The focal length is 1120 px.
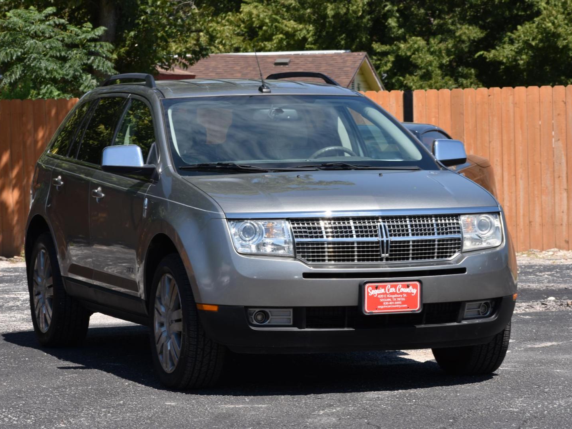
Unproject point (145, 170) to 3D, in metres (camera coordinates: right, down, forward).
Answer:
(-0.82, -0.26, 6.60)

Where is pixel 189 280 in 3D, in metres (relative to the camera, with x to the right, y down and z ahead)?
(-0.51, 0.35, 5.94)

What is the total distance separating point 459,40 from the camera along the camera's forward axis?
37.1 m

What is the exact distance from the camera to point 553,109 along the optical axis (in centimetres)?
1492

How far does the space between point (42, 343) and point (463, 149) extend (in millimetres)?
3307

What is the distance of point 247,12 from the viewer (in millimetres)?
47146

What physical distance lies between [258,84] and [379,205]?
6.43 feet

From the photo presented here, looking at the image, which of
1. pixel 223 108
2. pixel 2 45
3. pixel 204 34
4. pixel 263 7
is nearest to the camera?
pixel 223 108

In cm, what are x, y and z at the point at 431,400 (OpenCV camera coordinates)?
(76, 97, 588)

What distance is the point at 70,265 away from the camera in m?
7.69

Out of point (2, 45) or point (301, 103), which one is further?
point (2, 45)

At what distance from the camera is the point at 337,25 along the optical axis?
40.4 metres

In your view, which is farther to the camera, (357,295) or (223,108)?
(223,108)

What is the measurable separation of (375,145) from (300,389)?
174cm

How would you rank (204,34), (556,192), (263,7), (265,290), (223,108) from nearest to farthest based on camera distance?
(265,290), (223,108), (556,192), (204,34), (263,7)

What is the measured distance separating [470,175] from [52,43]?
1358 centimetres

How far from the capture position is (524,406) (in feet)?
18.6

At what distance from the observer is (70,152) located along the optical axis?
816 centimetres

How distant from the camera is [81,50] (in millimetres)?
23456

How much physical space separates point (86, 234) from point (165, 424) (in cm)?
237

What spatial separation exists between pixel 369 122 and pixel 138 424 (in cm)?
296

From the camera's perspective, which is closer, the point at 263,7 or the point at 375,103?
the point at 375,103

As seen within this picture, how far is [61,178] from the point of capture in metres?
7.97
